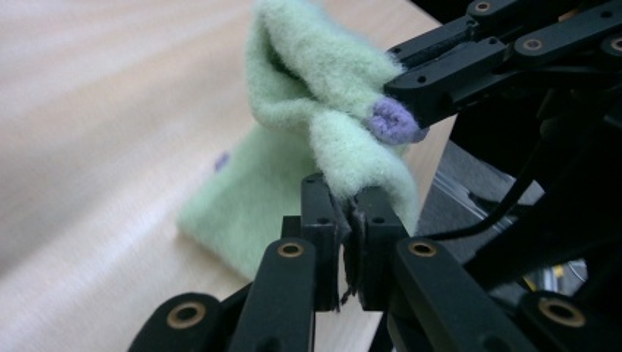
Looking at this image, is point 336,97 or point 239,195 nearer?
point 336,97

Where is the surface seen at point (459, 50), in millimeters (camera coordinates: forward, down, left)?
(105, -42, -49)

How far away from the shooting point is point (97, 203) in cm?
13.0

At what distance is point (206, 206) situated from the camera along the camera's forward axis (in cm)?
14.4

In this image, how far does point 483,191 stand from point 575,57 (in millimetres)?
1387

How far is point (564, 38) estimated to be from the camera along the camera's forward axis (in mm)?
97

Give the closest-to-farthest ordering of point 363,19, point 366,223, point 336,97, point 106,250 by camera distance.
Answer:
point 366,223 < point 336,97 < point 106,250 < point 363,19

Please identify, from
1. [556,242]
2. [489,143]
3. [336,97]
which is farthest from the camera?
[489,143]

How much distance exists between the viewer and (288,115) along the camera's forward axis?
0.107 metres

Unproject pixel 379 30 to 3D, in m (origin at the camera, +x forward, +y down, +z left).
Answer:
(0.318, -0.147, -0.068)

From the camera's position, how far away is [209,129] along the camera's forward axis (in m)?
0.172

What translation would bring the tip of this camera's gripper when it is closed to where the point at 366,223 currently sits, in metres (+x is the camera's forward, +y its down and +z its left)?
(-0.041, 0.003, -0.003)

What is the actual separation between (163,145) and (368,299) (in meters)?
0.127

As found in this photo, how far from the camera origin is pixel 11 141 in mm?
130

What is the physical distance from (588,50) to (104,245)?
18.3 centimetres

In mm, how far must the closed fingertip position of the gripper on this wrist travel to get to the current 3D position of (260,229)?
40

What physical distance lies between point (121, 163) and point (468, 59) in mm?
146

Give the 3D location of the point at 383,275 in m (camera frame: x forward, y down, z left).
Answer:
(0.074, 0.023, -0.017)

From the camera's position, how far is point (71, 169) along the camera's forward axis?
0.133m

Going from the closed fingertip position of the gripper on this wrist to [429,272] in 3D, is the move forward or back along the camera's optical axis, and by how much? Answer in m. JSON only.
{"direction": "back", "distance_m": 0.055}

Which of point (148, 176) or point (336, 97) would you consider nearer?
point (336, 97)

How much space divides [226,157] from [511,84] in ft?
0.419

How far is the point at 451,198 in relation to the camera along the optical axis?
1230mm

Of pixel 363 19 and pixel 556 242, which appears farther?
pixel 556 242

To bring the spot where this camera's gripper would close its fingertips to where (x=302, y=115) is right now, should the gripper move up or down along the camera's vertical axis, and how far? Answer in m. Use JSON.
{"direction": "up", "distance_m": 0.027}

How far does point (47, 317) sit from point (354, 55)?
5.31 inches

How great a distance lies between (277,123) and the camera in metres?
0.114
